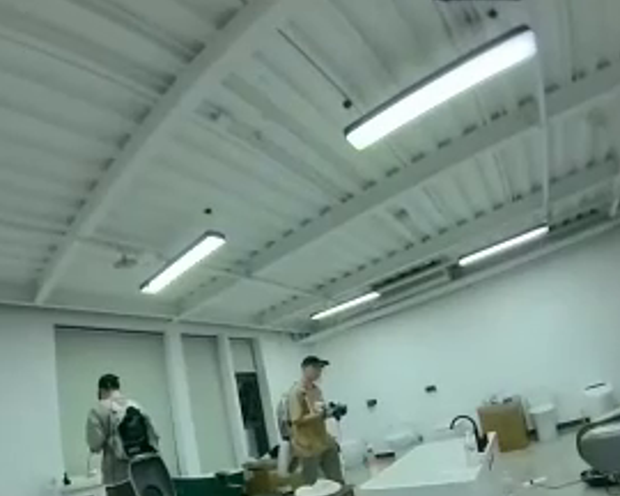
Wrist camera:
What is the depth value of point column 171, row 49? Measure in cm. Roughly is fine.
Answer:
161 centimetres
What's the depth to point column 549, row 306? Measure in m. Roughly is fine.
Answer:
4.45 metres
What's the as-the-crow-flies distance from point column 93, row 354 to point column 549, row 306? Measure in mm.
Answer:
6015 millimetres
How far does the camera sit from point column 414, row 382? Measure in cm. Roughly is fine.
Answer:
497 centimetres
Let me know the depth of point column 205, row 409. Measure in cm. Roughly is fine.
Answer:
429 centimetres
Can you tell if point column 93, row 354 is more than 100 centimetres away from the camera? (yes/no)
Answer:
yes
